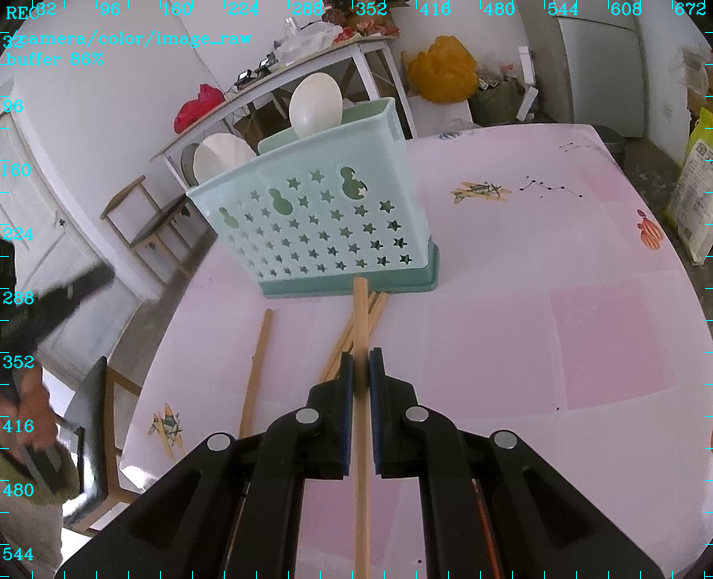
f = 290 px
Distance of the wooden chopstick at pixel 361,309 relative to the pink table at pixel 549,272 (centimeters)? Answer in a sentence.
The direct distance between the pink table at pixel 549,272 and the wooden chopstick at pixel 361,309 works out to 16.4 centimeters.
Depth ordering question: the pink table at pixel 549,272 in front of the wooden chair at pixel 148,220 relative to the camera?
yes
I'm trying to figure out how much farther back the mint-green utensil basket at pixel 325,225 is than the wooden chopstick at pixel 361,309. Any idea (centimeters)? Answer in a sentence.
Along the optical axis, the mint-green utensil basket at pixel 325,225 is offset behind the wooden chopstick at pixel 361,309 by 6.5 centimeters.
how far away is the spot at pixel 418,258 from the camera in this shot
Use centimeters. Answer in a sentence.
The camera is separated from the spot at pixel 418,258 by 21.3 centimeters.
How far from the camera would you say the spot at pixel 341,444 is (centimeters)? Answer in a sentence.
Along the camera's viewing axis, the spot at pixel 341,444 is 7.1 centimeters out.
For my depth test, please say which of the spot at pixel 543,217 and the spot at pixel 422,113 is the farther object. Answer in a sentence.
Of the spot at pixel 543,217 and the spot at pixel 422,113, the camera is farther from the spot at pixel 422,113.
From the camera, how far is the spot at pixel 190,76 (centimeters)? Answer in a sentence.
The distance from the camera to the spot at pixel 190,76 is 161.9 centimeters.
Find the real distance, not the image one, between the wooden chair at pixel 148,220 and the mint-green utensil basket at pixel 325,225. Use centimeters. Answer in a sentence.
The 3D distance between the wooden chair at pixel 148,220 and the mint-green utensil basket at pixel 325,225 comes to 191.4 centimeters.
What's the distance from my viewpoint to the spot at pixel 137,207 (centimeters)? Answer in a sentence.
The spot at pixel 137,207 appears at a camera distance of 141.0 centimeters.
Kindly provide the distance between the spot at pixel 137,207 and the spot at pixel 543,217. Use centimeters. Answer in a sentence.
The distance of the spot at pixel 137,207 from the spot at pixel 543,217 is about 204.9 centimeters.
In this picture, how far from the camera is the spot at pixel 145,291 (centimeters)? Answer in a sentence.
The image puts the spot at pixel 145,291 at a depth of 155.5 centimeters.
